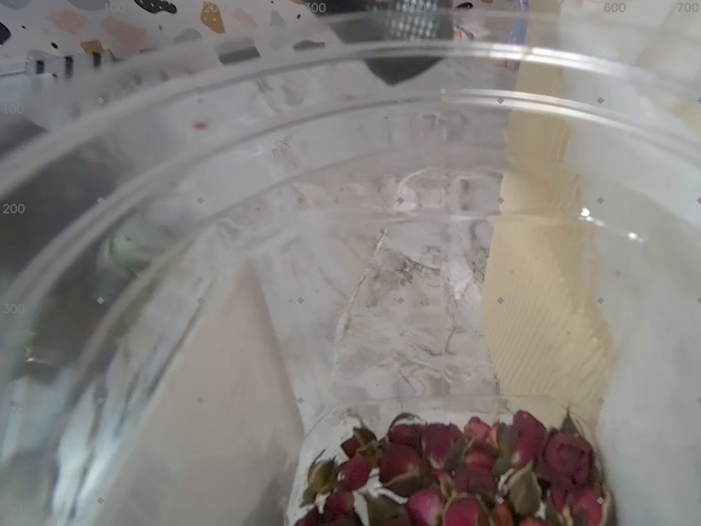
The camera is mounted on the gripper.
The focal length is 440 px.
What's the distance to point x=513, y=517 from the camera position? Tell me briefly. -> Looks like 84 mm.
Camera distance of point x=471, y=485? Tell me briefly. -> 89 mm, roughly.
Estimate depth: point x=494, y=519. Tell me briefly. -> Estimated at 85 mm.
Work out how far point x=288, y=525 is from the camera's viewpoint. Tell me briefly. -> Estimated at 88 mm.
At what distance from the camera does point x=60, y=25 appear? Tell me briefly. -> I'd estimate 604 mm.
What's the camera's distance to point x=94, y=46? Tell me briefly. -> Estimated at 630 mm.
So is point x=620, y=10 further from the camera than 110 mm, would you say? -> Yes
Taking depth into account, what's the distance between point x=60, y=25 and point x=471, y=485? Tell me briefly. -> approx 695 mm
